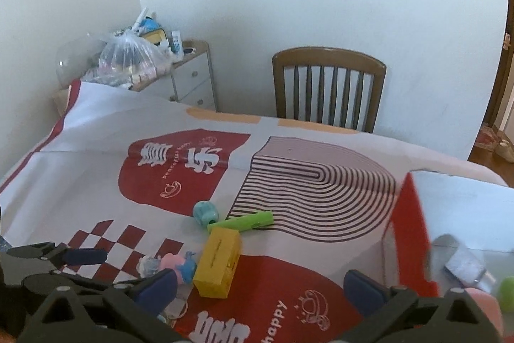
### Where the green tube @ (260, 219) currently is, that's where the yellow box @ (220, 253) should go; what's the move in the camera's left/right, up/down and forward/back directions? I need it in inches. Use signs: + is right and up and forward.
1.6, 1.3, 1.8

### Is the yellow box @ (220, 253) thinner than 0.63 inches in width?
No.

